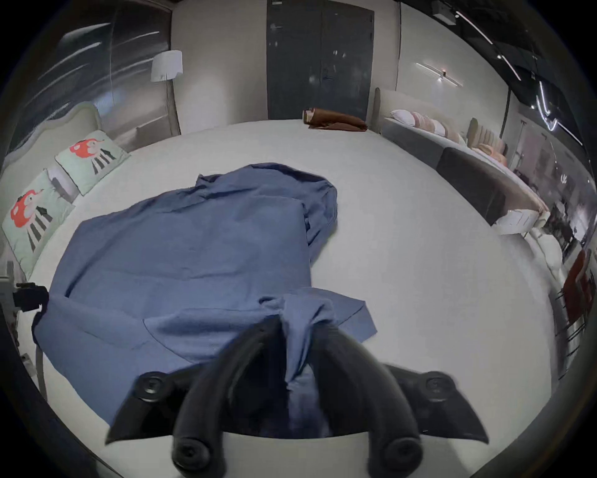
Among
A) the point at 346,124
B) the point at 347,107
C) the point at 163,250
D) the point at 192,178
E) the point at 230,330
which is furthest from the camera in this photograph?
the point at 347,107

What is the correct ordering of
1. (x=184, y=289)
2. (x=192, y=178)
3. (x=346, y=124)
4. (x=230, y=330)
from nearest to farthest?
(x=230, y=330)
(x=184, y=289)
(x=192, y=178)
(x=346, y=124)

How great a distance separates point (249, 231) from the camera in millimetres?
189

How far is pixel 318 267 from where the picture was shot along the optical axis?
0.587 ft

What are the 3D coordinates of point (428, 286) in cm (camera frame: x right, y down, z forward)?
(14.7, 5.2, 16.0)

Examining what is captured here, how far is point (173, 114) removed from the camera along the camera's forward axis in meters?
1.642

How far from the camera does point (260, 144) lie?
0.479 meters

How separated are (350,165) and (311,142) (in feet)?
0.628

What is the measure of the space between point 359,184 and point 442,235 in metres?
0.174

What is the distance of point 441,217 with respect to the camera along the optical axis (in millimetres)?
250

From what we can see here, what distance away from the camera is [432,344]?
11.6 cm

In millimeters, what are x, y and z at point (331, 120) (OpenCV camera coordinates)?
(143, -514, 646)

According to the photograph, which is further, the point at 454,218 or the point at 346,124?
the point at 346,124

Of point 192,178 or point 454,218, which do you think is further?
point 192,178

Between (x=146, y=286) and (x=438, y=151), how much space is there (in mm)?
1900

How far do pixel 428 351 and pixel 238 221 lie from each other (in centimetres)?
24.7

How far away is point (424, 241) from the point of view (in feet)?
0.683

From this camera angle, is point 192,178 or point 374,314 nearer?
point 374,314

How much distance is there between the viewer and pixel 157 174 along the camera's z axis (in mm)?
375

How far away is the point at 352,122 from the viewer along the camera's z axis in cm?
66.0

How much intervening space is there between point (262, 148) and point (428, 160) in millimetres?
1632

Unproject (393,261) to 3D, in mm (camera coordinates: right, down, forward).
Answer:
(109, 25, 185)

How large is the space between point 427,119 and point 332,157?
8.596ft
